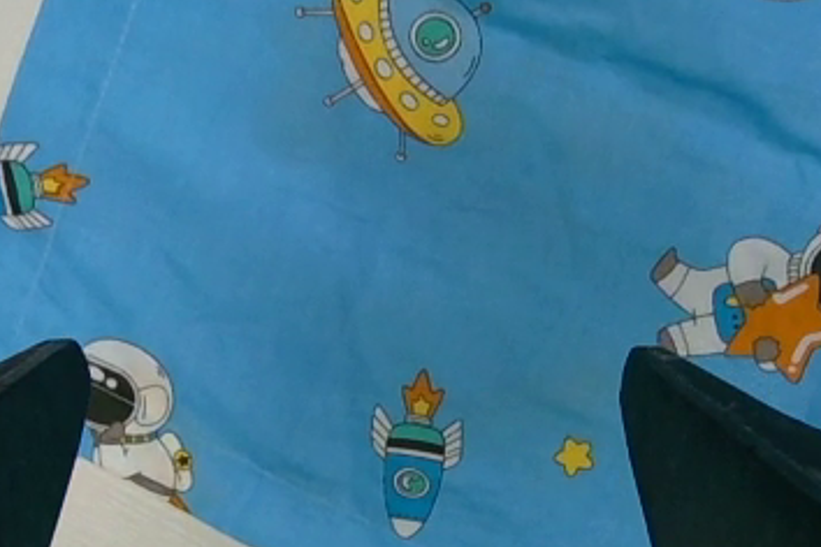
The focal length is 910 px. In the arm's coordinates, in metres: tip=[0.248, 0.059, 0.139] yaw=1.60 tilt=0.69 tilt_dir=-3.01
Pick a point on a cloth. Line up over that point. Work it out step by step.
Cloth: at (502, 35)
Going straight down, the gripper lands at: (405, 231)
Gap right in the image ≈ 0.028 m
Gap up in the image ≈ 0.057 m
Image right, in the arm's axes = (cos(yaw), sin(yaw)) = (cos(1.60), sin(1.60)) = (-0.029, 1.000)
Image up, in the arm's axes = (-sin(yaw), cos(yaw)) = (-1.000, -0.029)
Move = gap right * image right + gap up * image up = 0.028 * (-0.029, 1.000) + 0.057 * (-1.000, -0.029) = (-0.058, 0.026) m
New position = tip + move = (0.248, 0.059) + (-0.058, 0.026) = (0.190, 0.085) m
Distance to move = sqrt((-0.058)^2 + 0.026^2) = 0.064 m
Lined up to begin with (within 0.02 m)? 0.064 >= 0.02, so no
